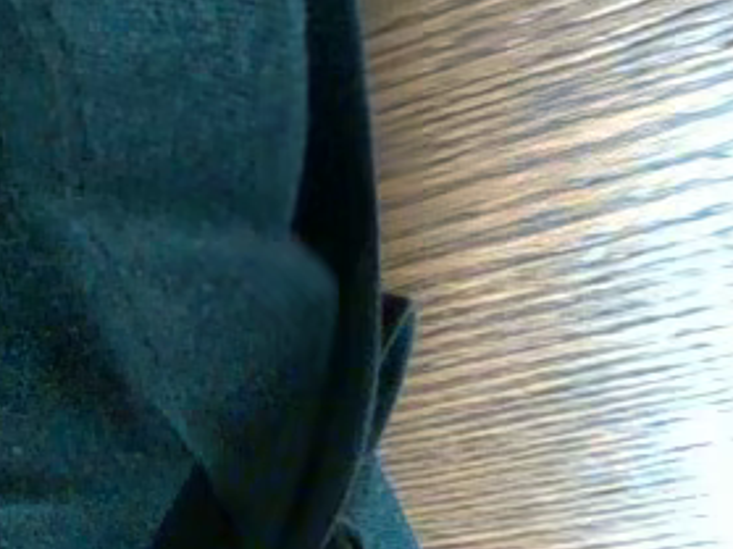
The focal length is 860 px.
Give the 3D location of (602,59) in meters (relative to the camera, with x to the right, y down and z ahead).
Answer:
(0.021, -0.020, 0.081)

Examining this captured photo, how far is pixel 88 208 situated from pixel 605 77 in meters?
0.053

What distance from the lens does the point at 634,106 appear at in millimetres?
82

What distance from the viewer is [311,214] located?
87mm

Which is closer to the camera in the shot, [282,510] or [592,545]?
[282,510]

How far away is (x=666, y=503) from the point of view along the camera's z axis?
0.100m

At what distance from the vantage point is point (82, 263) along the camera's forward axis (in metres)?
0.088

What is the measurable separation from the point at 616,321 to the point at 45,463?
0.065 m

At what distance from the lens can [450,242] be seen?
0.293 feet

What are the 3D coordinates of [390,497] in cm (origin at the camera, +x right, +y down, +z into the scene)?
(0.2, 2.5, 10.2)

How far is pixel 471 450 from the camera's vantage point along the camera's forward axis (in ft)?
0.325

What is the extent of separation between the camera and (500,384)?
0.313 ft

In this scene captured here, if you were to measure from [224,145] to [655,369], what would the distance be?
0.050 meters

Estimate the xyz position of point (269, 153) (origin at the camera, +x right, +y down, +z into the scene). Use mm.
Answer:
(-10, -12, 84)

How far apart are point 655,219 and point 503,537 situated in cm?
4.1

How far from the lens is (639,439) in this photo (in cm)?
9.7

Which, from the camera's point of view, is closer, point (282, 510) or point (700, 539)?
point (282, 510)

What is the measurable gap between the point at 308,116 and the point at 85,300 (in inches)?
1.24

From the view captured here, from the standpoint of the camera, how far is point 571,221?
0.087 m
